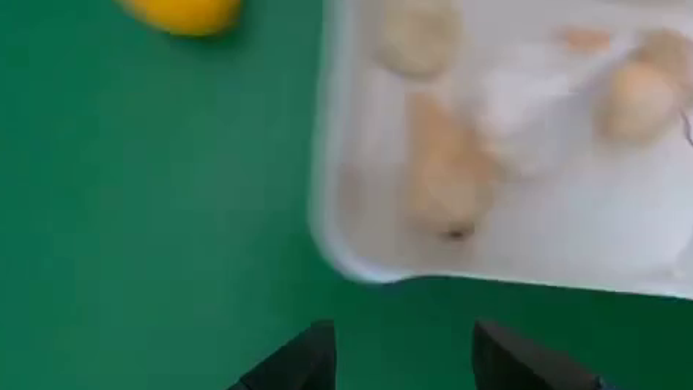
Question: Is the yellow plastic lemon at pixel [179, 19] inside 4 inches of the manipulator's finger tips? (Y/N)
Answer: N.

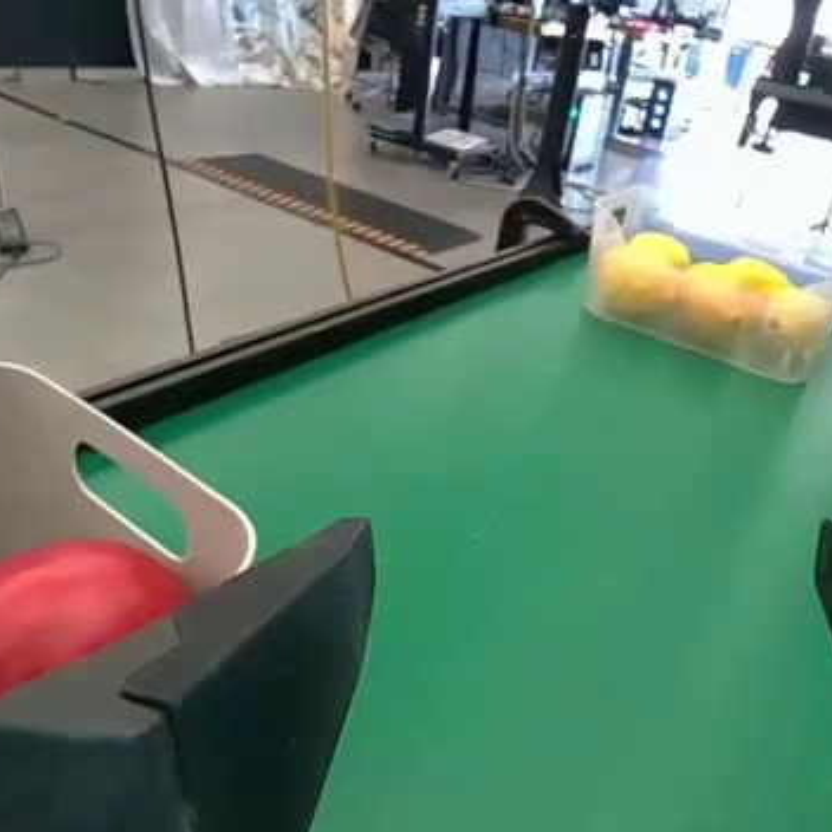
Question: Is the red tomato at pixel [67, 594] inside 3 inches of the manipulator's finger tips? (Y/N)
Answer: N.

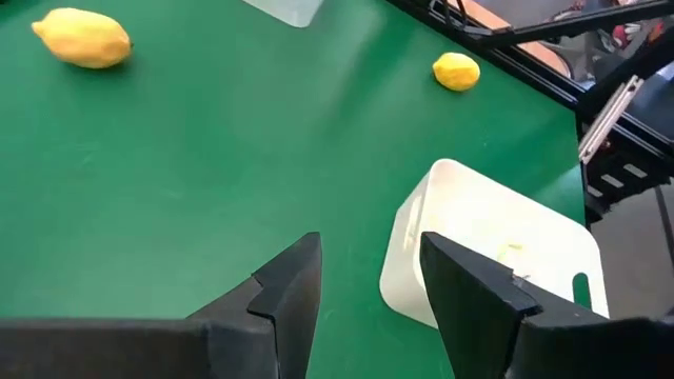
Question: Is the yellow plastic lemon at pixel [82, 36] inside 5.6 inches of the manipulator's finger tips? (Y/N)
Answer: N.

